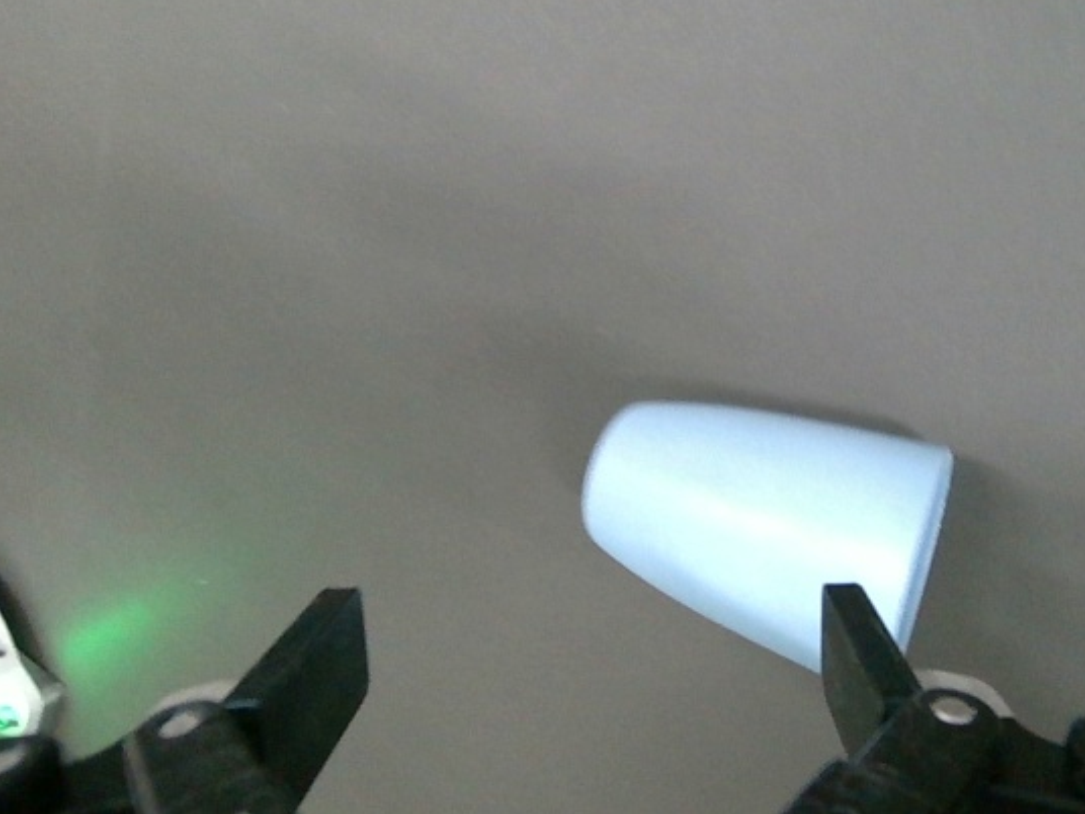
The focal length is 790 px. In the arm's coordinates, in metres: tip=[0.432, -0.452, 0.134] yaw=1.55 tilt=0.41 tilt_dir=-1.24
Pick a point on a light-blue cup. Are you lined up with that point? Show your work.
Light-blue cup: at (772, 525)
Spot straight below the gripper: (716, 487)
Offset right in the image ≈ 0.019 m
Offset up in the image ≈ -0.006 m
Image right, in the arm's axes = (cos(yaw), sin(yaw)) = (cos(1.55), sin(1.55)) = (0.021, 1.000)
Image up, in the arm's axes = (-sin(yaw), cos(yaw)) = (-1.000, 0.021)
Move = offset right * image right + offset up * image up = 0.019 * (0.021, 1.000) + (-0.006) * (-1.000, 0.021) = (0.006, 0.019) m
New position = tip + move = (0.432, -0.452) + (0.006, 0.019) = (0.438, -0.433) m
Length of the move = sqrt(0.006^2 + 0.019^2) = 0.01992 m
Lined up (within 0.02 m)? 0.01992 < 0.02, so yes
